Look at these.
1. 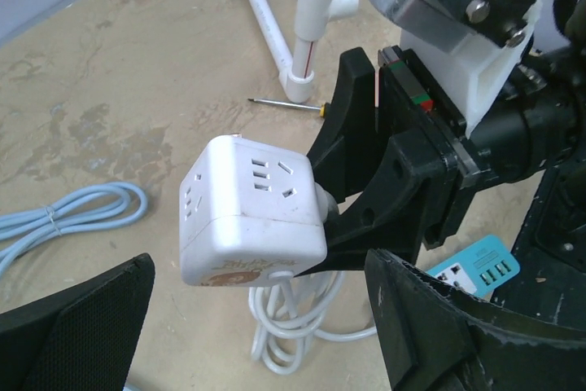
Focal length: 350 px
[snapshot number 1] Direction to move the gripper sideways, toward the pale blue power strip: right.
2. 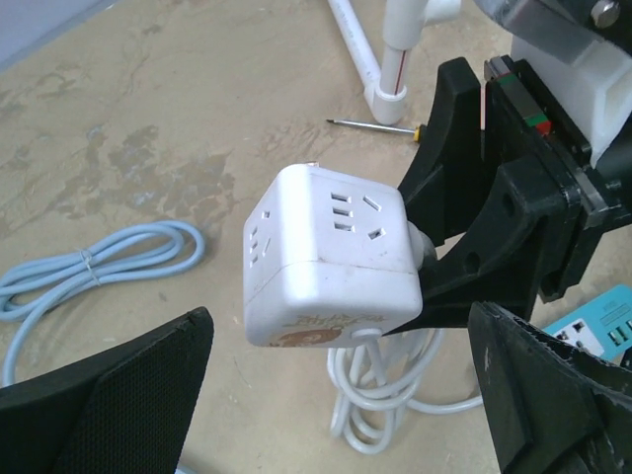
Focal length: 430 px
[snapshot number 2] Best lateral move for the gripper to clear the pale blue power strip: left.
